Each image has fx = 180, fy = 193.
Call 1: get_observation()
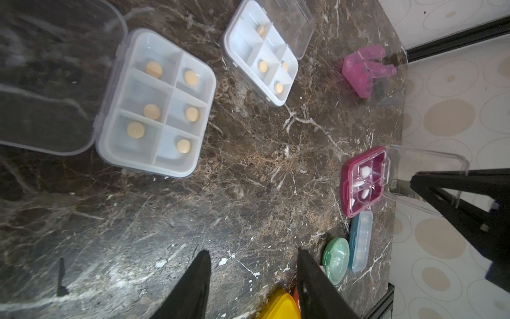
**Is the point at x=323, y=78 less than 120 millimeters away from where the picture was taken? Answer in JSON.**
{"estimate": false}

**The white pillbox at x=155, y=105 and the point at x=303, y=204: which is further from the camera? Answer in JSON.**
{"estimate": "point at x=303, y=204"}

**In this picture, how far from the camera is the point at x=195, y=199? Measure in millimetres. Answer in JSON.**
{"estimate_mm": 171}

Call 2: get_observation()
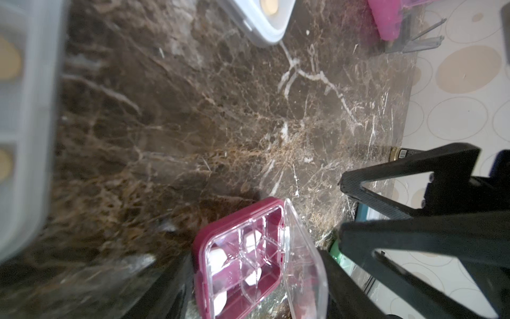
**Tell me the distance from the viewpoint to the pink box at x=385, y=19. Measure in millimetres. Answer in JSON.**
{"estimate_mm": 224}

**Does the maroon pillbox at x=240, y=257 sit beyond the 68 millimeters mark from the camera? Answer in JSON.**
{"estimate": true}

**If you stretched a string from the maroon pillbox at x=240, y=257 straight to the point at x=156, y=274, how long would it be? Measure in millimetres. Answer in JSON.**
{"estimate_mm": 48}

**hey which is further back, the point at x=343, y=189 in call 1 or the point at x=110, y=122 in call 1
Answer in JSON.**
{"estimate": "point at x=343, y=189 in call 1"}

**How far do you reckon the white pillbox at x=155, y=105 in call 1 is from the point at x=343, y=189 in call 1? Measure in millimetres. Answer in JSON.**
{"estimate_mm": 203}

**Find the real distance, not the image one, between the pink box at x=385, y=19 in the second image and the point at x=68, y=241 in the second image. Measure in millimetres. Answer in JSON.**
{"estimate_mm": 344}

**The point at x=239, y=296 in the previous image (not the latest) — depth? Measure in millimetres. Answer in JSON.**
{"estimate_mm": 208}

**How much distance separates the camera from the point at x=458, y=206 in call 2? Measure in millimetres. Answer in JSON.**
{"estimate_mm": 120}

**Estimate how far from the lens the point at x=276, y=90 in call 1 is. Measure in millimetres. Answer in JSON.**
{"estimate_mm": 220}

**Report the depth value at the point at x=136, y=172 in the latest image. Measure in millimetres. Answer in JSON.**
{"estimate_mm": 78}

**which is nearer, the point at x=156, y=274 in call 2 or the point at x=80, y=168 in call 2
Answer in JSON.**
{"estimate": "point at x=80, y=168 in call 2"}

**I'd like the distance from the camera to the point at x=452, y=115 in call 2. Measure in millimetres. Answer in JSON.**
{"estimate_mm": 469}

